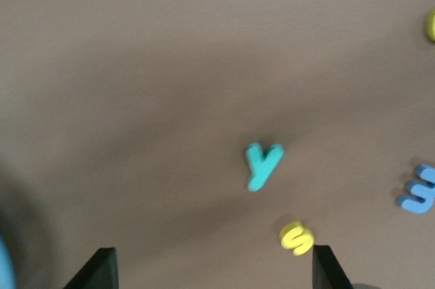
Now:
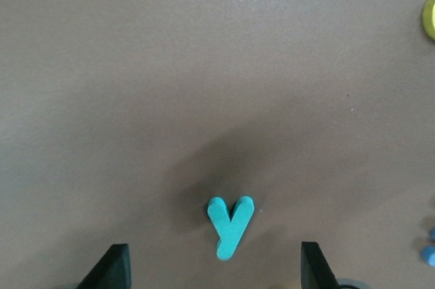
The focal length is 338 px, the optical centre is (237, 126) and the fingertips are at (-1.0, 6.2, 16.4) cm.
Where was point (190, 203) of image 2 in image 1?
[232, 145]
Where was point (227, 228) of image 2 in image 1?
[259, 167]
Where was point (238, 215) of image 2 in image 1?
[270, 158]
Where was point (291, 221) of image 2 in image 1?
[307, 166]
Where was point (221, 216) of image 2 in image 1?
[256, 157]
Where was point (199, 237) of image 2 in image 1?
[235, 172]
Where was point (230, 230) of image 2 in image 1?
[262, 169]
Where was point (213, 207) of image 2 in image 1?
[251, 150]
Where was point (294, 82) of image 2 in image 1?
[323, 60]
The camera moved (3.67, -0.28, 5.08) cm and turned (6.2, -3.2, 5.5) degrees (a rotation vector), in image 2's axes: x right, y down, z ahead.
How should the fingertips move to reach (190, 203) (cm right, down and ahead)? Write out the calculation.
Same point in image 1: (232, 145)
Lens distortion: small
Without the rotation = (232, 145) rotated by (-6.2, 3.2, -5.5) degrees = (255, 182)
Disparity in x = 255 - 190 = 65 px
Pixels from centre = 255 - 237 = 18 px
Depth = (focal length × move right - pixels from centre × move ahead) / disparity = (338 × 3.67 - 18 × 5.08) / 65 = (1240.46 - 91.44) / 65 = 1149.02 / 65 = 17.7 cm
Right of the camera = (x - centre x) × depth / focal length = (190 - 237) × 17.7 / 338 = -2.5 cm
Down from the camera = (y - centre y) × depth / focal length = (203 - 126) × 17.7 / 338 = 4.0 cm
From the fingertips = (right, down, depth) - fingertips = (-2.5, 4.0, 17.7) - (-1.0, 6.2, 16.4) = (-1.5, -2.2, 1.3) cm
Between the fingers? no
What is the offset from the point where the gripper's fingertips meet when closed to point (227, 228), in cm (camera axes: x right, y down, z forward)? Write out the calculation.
Same point in image 1: (259, 167)
Lens distortion: small
Without the rotation = (259, 167) rotated by (-6.2, 3.2, -5.5) degrees = (284, 202)
Disparity in x = 284 - 227 = 57 px
Pixels from centre = 284 - 237 = 47 px
Depth = (focal length × move right - pixels from centre × move ahead) / disparity = (338 × 3.67 - 47 × 5.08) / 57 = (1240.46 - 238.76) / 57 = 1001.7 / 57 = 17.6 cm
Right of the camera = (x - centre x) × depth / focal length = (227 - 237) × 17.6 / 338 = -0.5 cm
Down from the camera = (y - centre y) × depth / focal length = (228 - 126) × 17.6 / 338 = 5.3 cm
From the fingertips = (right, down, depth) - fingertips = (-0.5, 5.3, 17.6) - (-1.0, 6.2, 16.4) = (0.5, -0.9, 1.2) cm
Between the fingers? maybe
